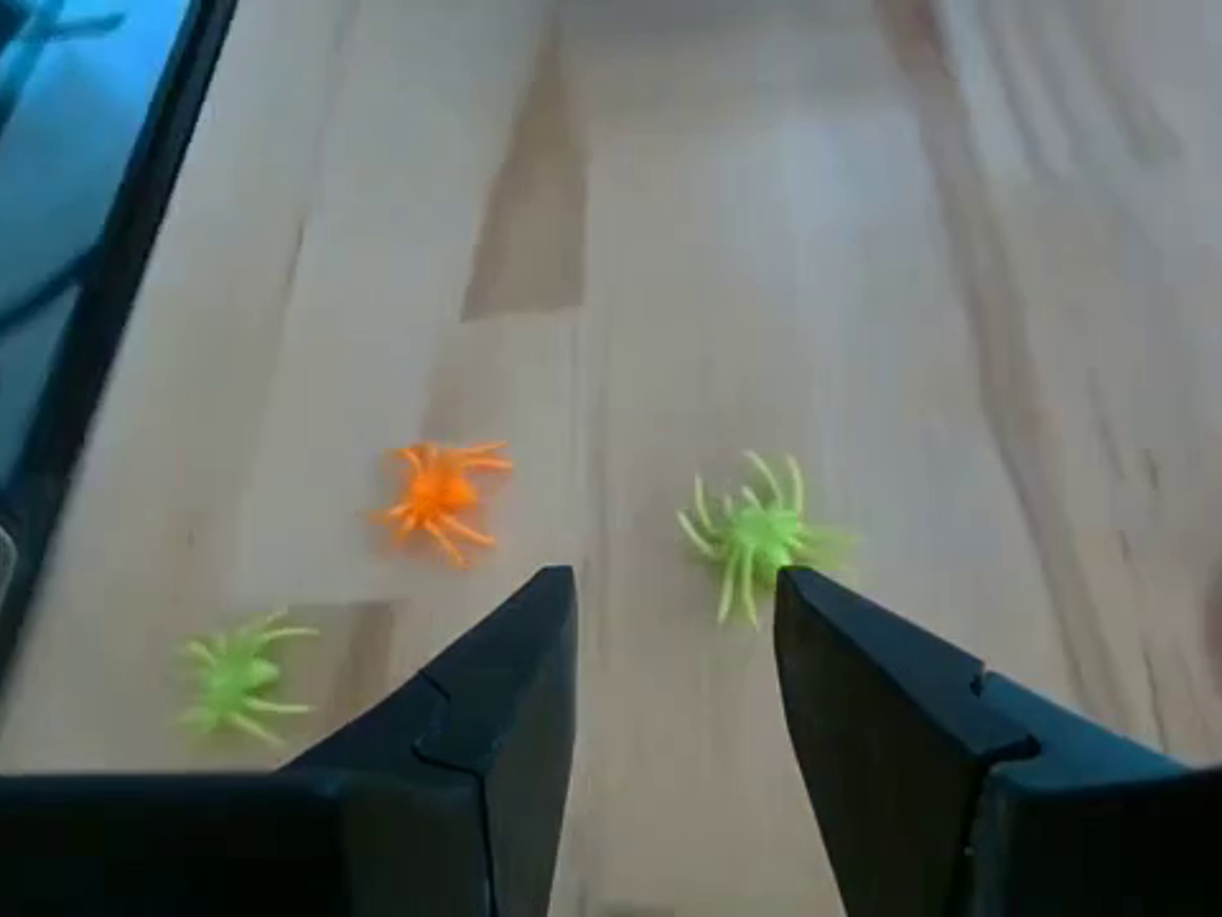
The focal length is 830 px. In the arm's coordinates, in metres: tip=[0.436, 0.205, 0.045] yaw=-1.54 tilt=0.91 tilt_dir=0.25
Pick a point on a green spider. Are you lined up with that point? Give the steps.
Green spider: at (765, 538)
Where the gripper would land if it went straight down: (737, 687)
Error right in the image ≈ 0.007 m
Error up in the image ≈ 0.028 m
Image right, in the arm's axes = (cos(yaw), sin(yaw)) = (cos(-1.54), sin(-1.54)) = (0.031, -1.000)
Image up, in the arm's axes = (-sin(yaw), cos(yaw)) = (1.000, 0.031)
Move = error right * image right + error up * image up = 0.007 * (0.031, -1.000) + 0.028 * (1.000, 0.031) = (0.028, -0.006) m
New position = tip + move = (0.436, 0.205) + (0.028, -0.006) = (0.464, 0.199) m
Length of the move = sqrt(0.028^2 + (-0.006)^2) = 0.029 m
Lined up (within 0.02 m)? 0.029 >= 0.02, so no
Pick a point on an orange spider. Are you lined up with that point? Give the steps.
Orange spider: at (444, 495)
Where the gripper would land if it went straight down: (737, 687)
Error right in the image ≈ -0.061 m
Error up in the image ≈ 0.044 m
Image right, in the arm's axes = (cos(yaw), sin(yaw)) = (cos(-1.54), sin(-1.54)) = (0.031, -1.000)
Image up, in the arm's axes = (-sin(yaw), cos(yaw)) = (1.000, 0.031)
Move = error right * image right + error up * image up = -0.061 * (0.031, -1.000) + 0.044 * (1.000, 0.031) = (0.042, 0.062) m
New position = tip + move = (0.436, 0.205) + (0.042, 0.062) = (0.478, 0.267) m
Length of the move = sqrt(0.042^2 + 0.062^2) = 0.075 m
Lined up (within 0.02 m)? 0.075 >= 0.02, so no
